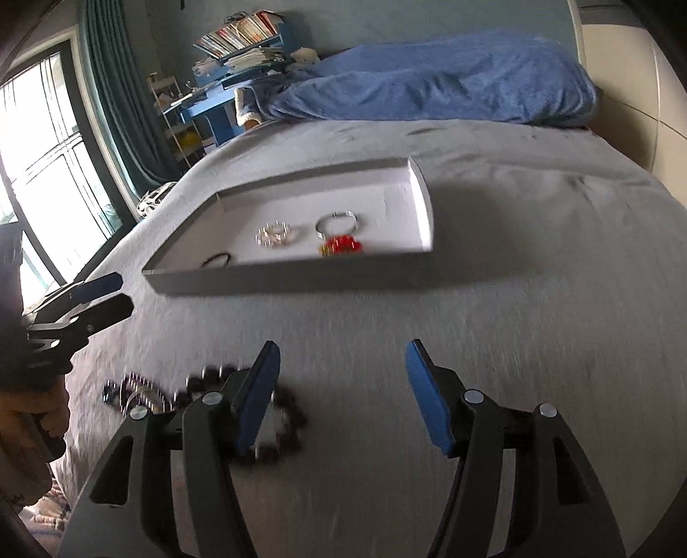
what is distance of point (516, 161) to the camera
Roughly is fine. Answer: ~14 in
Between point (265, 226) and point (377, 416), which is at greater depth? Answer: point (265, 226)
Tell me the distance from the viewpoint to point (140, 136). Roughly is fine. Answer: ~52 in
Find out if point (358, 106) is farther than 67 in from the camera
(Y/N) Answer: N
